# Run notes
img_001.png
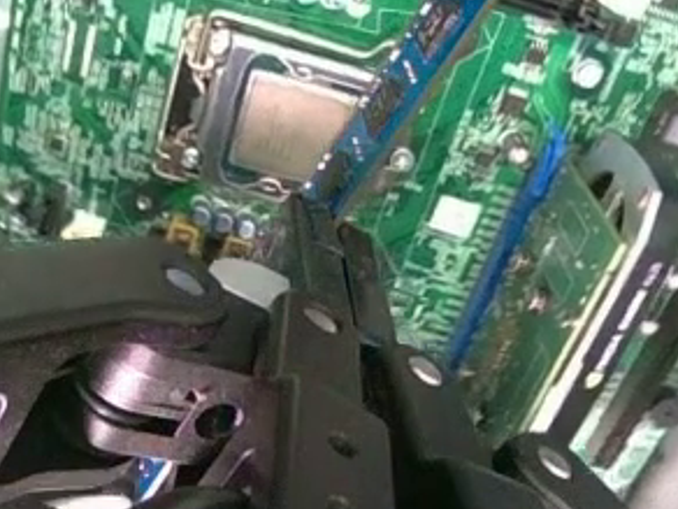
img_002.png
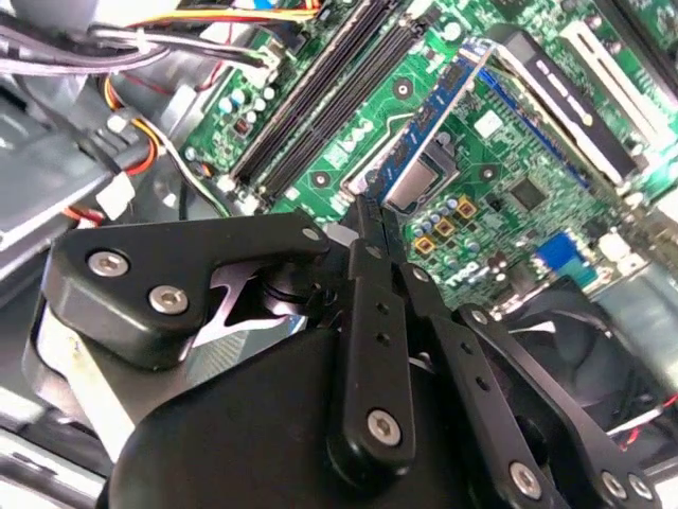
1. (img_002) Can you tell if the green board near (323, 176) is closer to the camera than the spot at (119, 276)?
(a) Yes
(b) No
b
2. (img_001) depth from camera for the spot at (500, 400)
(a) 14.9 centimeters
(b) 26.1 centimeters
b
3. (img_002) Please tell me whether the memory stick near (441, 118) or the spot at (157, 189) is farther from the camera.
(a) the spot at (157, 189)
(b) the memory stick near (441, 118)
a
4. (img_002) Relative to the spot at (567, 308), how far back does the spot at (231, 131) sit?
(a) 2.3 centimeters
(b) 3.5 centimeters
b
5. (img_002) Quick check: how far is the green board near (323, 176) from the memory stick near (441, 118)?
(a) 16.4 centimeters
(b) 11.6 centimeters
b
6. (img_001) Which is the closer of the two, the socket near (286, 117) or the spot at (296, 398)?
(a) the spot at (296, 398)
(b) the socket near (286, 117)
a
